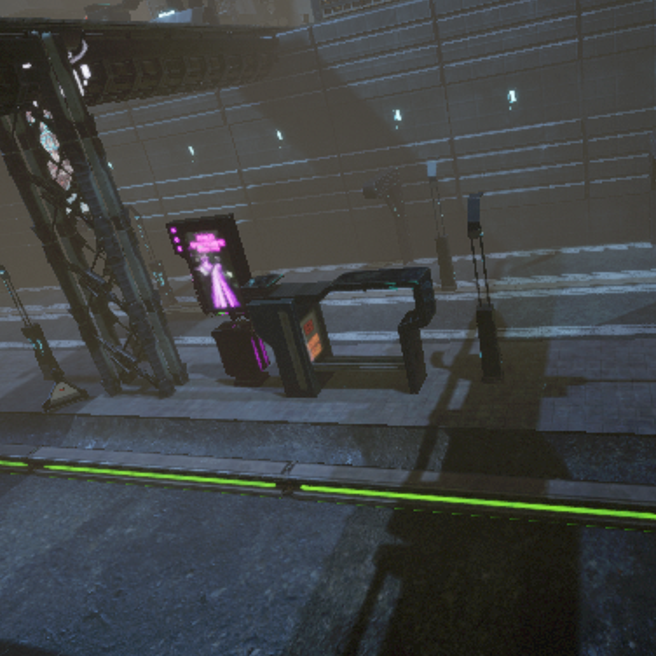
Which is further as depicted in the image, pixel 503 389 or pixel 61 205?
pixel 61 205

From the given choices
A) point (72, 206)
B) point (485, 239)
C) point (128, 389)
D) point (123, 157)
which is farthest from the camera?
point (123, 157)

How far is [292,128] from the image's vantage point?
95.3ft

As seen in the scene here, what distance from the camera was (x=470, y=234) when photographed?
15.0 m

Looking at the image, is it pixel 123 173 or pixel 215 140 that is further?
pixel 123 173

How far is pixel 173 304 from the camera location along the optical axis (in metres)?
31.2

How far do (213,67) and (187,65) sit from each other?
5.97 feet

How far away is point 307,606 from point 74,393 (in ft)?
46.5

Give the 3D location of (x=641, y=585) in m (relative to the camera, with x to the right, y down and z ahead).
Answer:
(6.33, 5.17, 10.71)

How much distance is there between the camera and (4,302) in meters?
40.3

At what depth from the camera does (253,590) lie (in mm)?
13412

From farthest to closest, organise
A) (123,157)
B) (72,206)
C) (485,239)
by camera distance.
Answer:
(123,157) → (485,239) → (72,206)

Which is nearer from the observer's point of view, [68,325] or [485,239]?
[485,239]

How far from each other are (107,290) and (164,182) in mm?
14233

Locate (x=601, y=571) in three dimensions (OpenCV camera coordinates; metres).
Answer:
(5.75, 5.08, 11.24)

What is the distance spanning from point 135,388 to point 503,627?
1634 cm

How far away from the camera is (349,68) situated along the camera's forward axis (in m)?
26.2

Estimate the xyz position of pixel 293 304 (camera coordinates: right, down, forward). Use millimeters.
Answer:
(-936, -760, 17447)

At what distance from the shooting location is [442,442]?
15350mm

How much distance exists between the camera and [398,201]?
2736 cm

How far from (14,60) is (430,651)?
17715 mm

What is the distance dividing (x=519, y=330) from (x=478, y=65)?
12.6m

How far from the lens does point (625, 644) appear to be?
9.80 m
